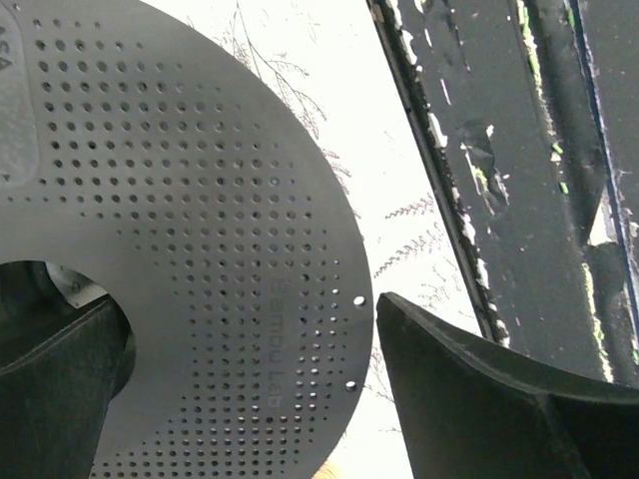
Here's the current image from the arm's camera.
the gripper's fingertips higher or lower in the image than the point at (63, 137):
lower
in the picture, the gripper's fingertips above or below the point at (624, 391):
above
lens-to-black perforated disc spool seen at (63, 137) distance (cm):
11
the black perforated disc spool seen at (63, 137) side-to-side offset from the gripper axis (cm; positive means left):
+5
